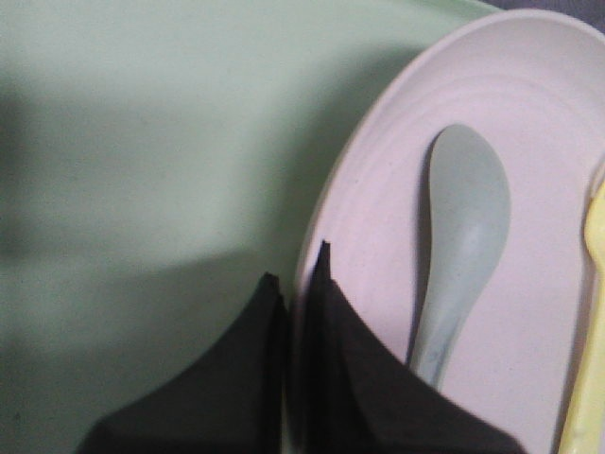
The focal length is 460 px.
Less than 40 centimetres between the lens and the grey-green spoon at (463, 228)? yes
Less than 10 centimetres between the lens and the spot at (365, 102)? no
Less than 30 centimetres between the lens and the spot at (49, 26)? yes
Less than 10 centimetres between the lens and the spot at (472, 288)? no
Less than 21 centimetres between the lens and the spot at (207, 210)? yes
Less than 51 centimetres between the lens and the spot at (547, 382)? yes
